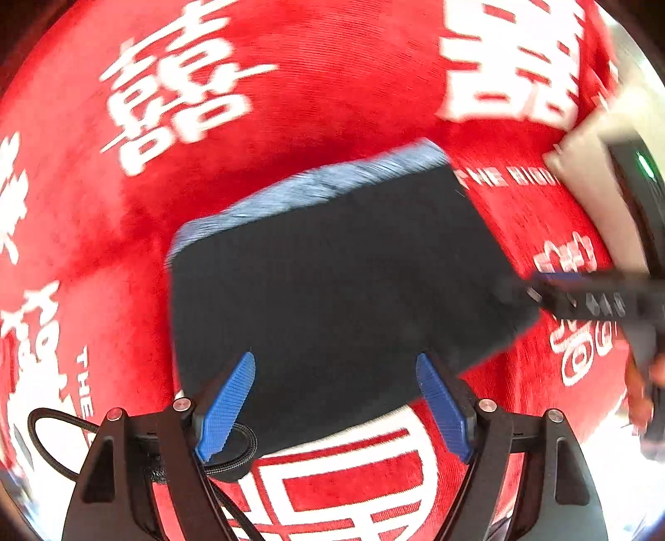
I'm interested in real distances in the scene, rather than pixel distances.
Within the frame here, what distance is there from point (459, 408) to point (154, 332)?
13.11 inches

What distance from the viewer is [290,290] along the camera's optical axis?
195mm

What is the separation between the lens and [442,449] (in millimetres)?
194

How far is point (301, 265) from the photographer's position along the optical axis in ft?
0.66

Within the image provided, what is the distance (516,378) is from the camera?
206 millimetres

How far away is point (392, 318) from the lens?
179mm

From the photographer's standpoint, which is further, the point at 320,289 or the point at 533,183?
the point at 533,183

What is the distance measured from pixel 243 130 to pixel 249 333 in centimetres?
19.9

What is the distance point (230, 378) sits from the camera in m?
0.09

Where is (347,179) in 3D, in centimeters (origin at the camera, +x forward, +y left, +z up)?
(22.3, -1.5, 9.3)

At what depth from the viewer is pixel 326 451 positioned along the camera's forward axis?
204mm

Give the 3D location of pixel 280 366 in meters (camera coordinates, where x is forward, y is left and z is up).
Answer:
(0.174, 0.036, -0.061)

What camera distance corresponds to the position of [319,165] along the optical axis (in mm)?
278

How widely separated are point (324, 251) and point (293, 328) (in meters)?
0.07

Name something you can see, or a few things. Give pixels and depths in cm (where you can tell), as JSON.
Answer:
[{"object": "pants", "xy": [333, 291], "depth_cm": 19.1}, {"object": "blue-grey waistband", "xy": [316, 187], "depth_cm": 22.3}, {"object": "red cloth", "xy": [333, 104]}]

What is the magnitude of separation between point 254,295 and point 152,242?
0.751ft

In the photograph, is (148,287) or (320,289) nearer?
(320,289)

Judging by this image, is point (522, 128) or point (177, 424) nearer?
point (177, 424)
